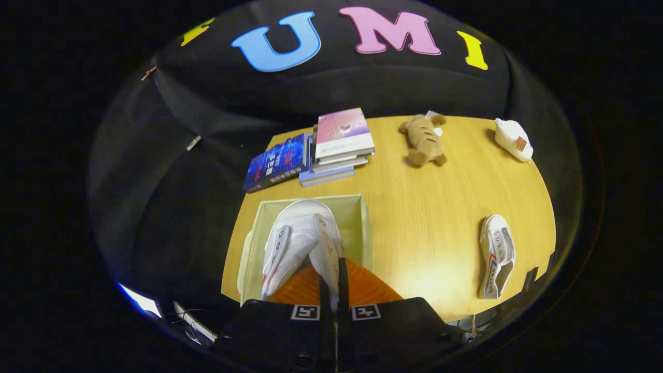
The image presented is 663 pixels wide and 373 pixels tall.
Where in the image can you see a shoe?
[298,241]

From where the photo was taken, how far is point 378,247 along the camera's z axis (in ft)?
1.153

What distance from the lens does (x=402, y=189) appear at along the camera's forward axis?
1.355 feet

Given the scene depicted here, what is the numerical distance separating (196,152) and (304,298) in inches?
35.97

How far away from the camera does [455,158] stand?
0.408 metres

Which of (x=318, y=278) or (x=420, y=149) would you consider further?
(x=420, y=149)

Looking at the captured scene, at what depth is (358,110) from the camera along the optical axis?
20.10 inches

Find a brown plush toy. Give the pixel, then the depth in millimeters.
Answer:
(424, 140), 403 millimeters

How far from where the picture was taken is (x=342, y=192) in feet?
1.495

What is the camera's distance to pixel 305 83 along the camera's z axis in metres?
0.504

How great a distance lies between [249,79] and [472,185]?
0.868m

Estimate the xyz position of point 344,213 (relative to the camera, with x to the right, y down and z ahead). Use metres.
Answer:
(0.014, 0.040, 0.283)

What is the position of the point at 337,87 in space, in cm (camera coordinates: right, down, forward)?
(0.6, -45.7, 52.6)

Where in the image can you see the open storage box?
(362,217)

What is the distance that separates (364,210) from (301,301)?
0.168 meters

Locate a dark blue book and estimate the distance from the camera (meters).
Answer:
(277, 163), 0.505 meters

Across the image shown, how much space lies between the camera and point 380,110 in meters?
0.610

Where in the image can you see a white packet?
[513,139]

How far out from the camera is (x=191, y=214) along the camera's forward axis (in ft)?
1.894

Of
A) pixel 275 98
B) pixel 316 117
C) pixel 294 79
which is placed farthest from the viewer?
pixel 316 117

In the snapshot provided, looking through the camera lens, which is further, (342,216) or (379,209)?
(379,209)

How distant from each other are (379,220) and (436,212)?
0.462 ft

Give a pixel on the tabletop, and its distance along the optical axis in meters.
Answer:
(414, 217), 0.364 meters
